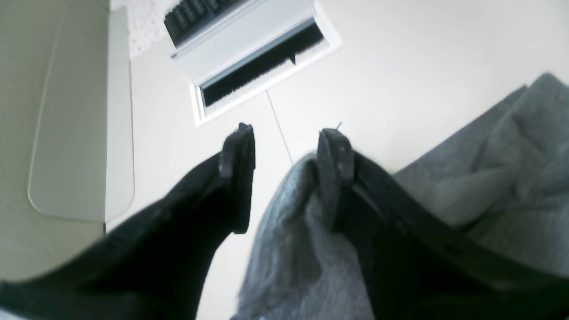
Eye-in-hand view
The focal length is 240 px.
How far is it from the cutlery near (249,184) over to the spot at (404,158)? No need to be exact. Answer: can't see any cutlery
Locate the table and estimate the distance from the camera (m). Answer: (422,66), 0.27 m
